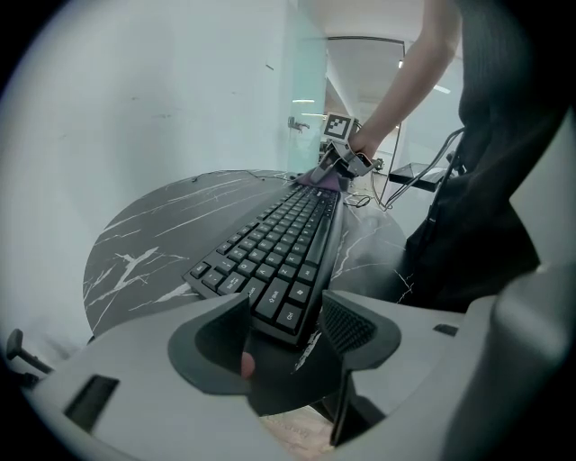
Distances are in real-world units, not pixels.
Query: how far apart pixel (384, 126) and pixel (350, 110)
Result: 166.7in.
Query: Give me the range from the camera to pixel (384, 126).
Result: 8.9in.
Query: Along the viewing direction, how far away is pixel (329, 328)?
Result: 3.2in.
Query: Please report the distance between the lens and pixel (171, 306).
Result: 4.1in.
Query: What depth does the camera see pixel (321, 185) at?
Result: 14.6in.
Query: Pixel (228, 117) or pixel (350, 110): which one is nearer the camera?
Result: Pixel (228, 117).
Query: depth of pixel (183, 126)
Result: 15.7in.
